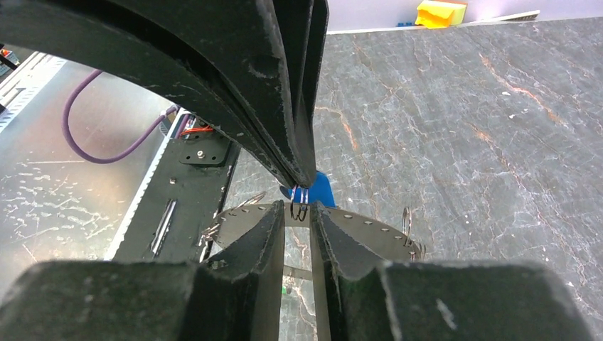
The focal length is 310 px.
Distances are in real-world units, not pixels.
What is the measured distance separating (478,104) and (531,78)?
0.331 ft

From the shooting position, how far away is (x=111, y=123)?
52.7 cm

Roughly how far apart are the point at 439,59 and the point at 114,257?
22.06 inches

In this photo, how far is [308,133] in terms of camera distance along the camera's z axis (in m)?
0.136

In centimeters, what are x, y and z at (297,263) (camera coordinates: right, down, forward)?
(-0.3, 10.2, 34.0)

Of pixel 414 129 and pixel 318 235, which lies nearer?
pixel 318 235

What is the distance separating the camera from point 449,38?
538mm

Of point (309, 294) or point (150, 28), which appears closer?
point (150, 28)

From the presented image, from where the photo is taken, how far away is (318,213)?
0.124 meters

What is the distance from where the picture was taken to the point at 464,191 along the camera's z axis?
362 millimetres

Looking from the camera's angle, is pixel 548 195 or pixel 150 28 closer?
pixel 150 28

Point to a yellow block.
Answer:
(441, 12)

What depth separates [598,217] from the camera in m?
0.323

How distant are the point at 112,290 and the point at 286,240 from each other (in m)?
0.333

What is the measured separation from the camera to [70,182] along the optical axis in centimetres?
45.7

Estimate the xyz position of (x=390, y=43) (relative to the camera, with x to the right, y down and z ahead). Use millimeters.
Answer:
(164, -231, 553)

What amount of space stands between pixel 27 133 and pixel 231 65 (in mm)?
662

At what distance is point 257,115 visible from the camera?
0.315 ft
